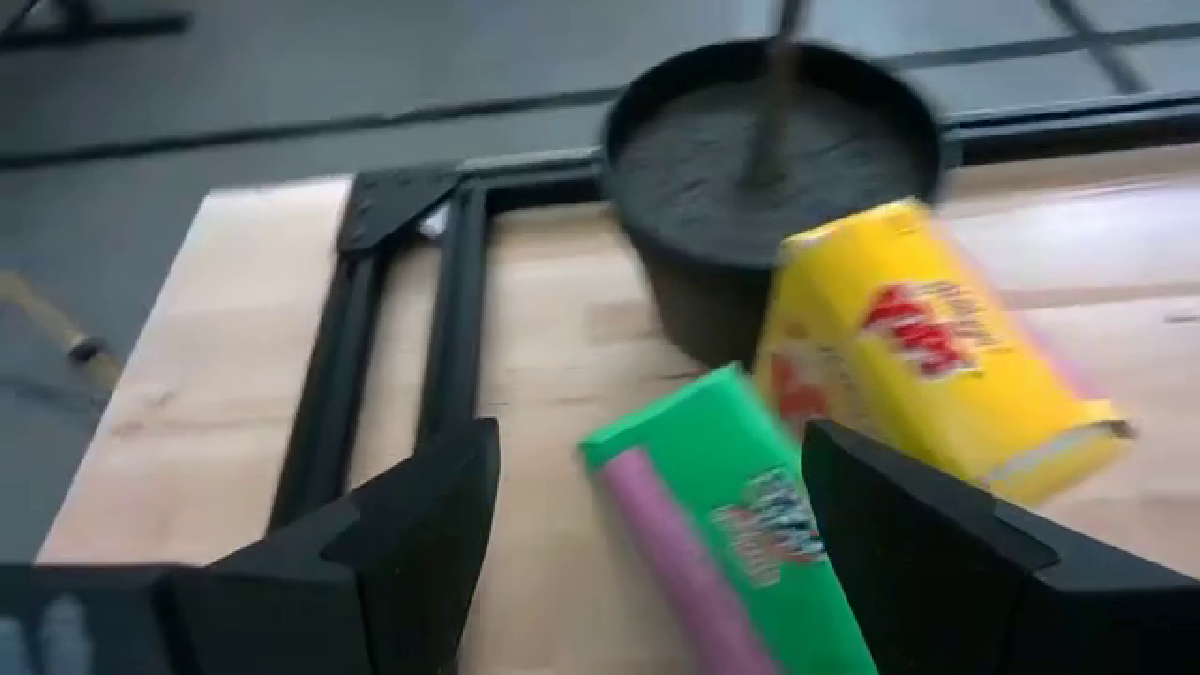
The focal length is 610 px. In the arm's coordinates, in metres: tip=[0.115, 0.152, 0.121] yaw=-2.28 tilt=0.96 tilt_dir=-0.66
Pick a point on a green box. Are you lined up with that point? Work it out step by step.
Green box: at (730, 525)
Where the gripper would land if lowered straight down: (660, 488)
Gap right in the picture ≈ 0.014 m
Gap up in the picture ≈ -0.008 m
Picture right, in the arm's axes = (cos(yaw), sin(yaw)) = (cos(-2.28), sin(-2.28)) = (-0.651, -0.759)
Picture up, in the arm's axes = (-sin(yaw), cos(yaw)) = (0.759, -0.651)
Move = gap right * picture right + gap up * picture up = 0.014 * (-0.651, -0.759) + (-0.008) * (0.759, -0.651) = (-0.015, -0.005) m
Goal = tip + move = (0.115, 0.152) + (-0.015, -0.005) = (0.100, 0.147) m
Distance to move = sqrt((-0.015)^2 + (-0.005)^2) = 0.016 m
Lined up (within 0.02 m)? 0.016 < 0.02, so yes
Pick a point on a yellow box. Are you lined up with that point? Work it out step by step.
Yellow box: at (930, 347)
Where the gripper would land if lowered straight down: (660, 488)
Gap right in the picture ≈ 0.061 m
Gap up in the picture ≈ 0.027 m
Picture right, in the arm's axes = (cos(yaw), sin(yaw)) = (cos(-2.28), sin(-2.28)) = (-0.651, -0.759)
Picture up, in the arm's axes = (-sin(yaw), cos(yaw)) = (0.759, -0.651)
Move = gap right * picture right + gap up * picture up = 0.061 * (-0.651, -0.759) + 0.027 * (0.759, -0.651) = (-0.019, -0.064) m
Goal = tip + move = (0.115, 0.152) + (-0.019, -0.064) = (0.096, 0.088) m
Distance to move = sqrt((-0.019)^2 + (-0.064)^2) = 0.067 m
Lined up (within 0.02 m)? 0.067 >= 0.02, so no
